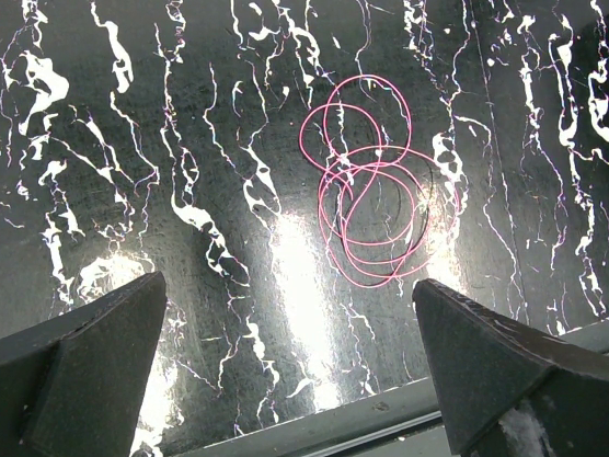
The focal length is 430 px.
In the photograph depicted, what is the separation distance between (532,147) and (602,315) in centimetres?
17.5

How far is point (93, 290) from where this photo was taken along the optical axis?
30.5 cm

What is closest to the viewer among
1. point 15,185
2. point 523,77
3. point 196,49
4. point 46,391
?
point 46,391

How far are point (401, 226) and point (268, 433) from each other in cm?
19.9

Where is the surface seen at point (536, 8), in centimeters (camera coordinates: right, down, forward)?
(21.2, -20.1, 39.1)

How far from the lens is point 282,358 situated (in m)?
0.336

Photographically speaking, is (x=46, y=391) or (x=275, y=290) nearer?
(x=46, y=391)

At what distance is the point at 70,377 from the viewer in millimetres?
83

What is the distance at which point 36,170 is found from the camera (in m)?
0.297

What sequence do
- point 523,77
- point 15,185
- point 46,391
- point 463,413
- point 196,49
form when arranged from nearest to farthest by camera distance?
1. point 46,391
2. point 463,413
3. point 15,185
4. point 196,49
5. point 523,77

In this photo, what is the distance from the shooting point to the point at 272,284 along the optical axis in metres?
0.335

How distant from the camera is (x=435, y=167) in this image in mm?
367

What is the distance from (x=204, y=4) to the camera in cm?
32.4

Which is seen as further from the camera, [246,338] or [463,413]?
[246,338]

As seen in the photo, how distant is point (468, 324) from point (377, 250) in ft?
0.811

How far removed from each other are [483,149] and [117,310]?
1.154 feet

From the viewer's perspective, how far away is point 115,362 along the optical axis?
0.343 feet

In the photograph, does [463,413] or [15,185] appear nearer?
[463,413]

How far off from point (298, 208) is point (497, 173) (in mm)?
184

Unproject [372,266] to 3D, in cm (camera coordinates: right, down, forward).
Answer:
(5.6, 3.2, 35.4)

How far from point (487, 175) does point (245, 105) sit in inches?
8.59

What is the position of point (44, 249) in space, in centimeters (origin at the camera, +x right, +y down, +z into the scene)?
(-18.5, 1.5, 29.8)

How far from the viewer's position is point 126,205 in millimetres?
311
